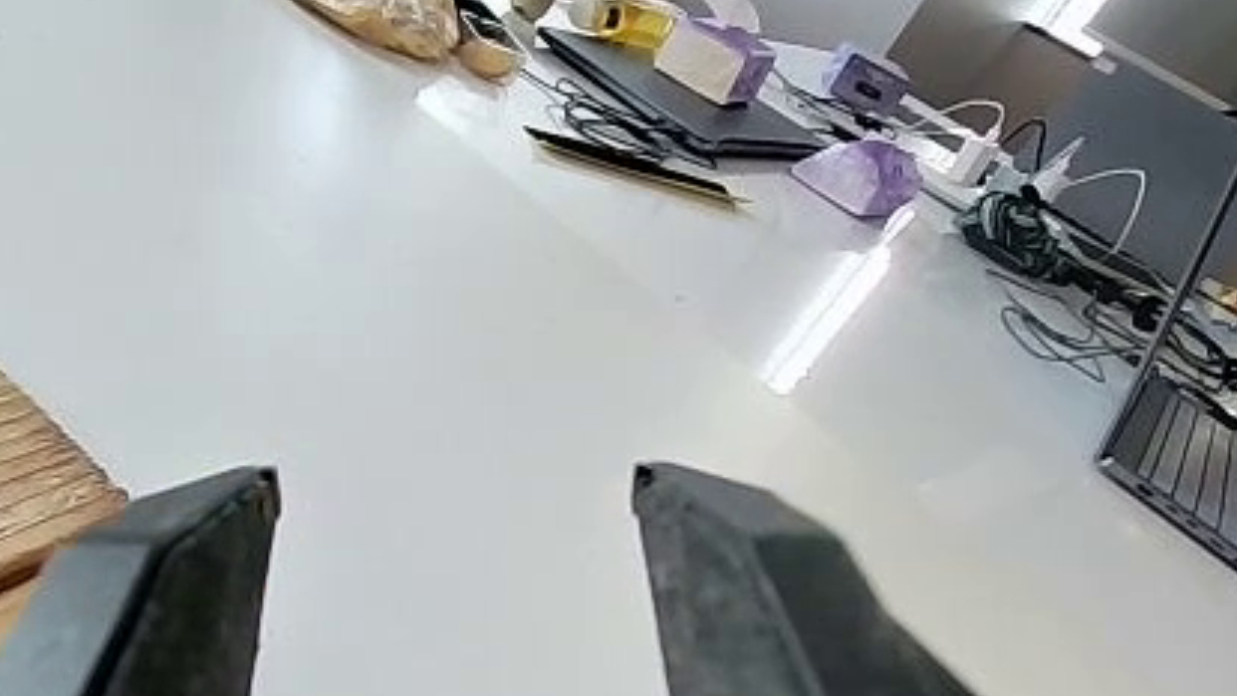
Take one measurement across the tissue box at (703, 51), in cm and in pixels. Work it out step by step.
True size ~ 11.1 cm
Endpoints: (670, 35), (764, 82)
Apparent size = sqrt((764 - 670)**2 + (82 - 35)**2) = 105 px
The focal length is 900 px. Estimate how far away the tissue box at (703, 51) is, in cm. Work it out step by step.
Depth = focal length * true size / apparent size = 900 * 11.1 / 105 = 95.1 cm
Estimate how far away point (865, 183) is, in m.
0.898
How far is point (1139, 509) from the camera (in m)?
0.611
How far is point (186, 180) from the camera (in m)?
0.428
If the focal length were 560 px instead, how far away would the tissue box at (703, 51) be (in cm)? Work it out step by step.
Depth = focal length * true size / apparent size = 560 * 11.1 / 105 = 59.2 cm
